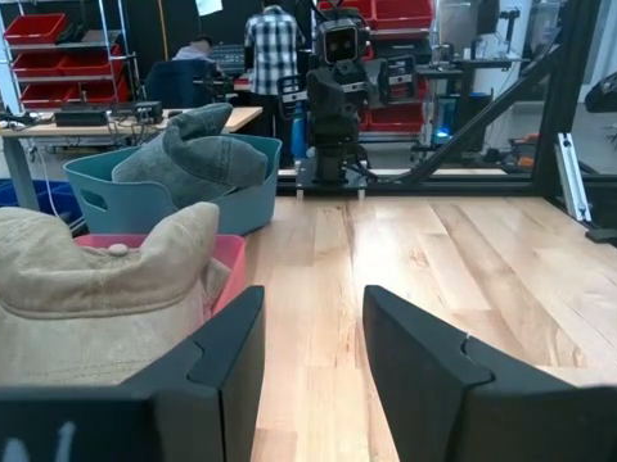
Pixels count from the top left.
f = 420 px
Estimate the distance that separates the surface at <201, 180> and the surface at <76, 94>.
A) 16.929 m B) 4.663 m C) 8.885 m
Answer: B)
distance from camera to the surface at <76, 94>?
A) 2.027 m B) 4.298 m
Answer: B)
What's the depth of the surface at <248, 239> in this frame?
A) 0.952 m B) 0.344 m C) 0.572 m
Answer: C)
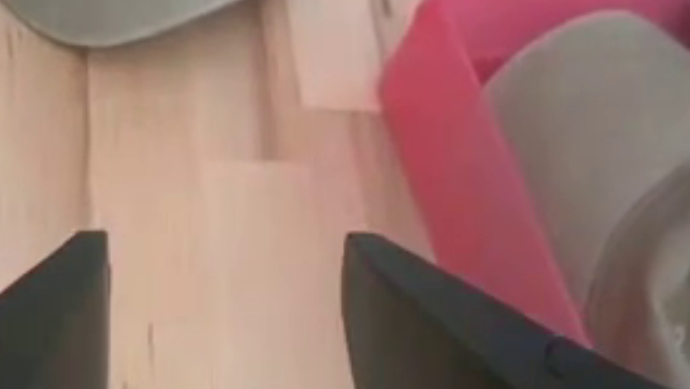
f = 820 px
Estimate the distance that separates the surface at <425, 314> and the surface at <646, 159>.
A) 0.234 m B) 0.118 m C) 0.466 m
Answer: A)
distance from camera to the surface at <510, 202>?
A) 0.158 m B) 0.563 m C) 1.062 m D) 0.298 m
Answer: D)
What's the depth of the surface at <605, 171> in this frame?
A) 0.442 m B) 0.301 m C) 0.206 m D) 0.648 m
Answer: B)
